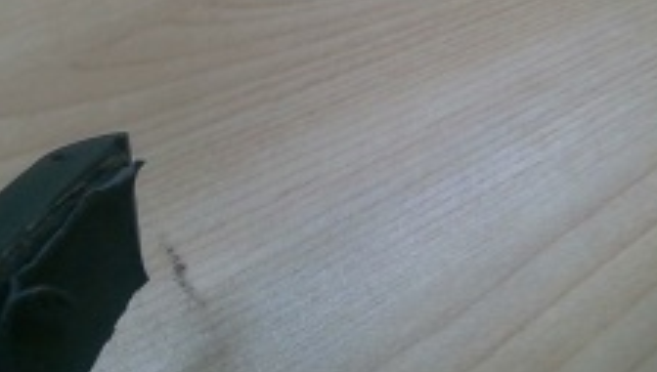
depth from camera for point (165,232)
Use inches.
5.9 in or so.
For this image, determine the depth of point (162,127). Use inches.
It's roughly 6.3 in from the lens.
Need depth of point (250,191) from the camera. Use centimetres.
That's 15.5 cm.
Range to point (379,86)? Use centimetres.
16.6 cm.
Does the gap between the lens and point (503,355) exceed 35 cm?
No
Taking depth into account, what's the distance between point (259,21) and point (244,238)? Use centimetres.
approx 6.2 cm
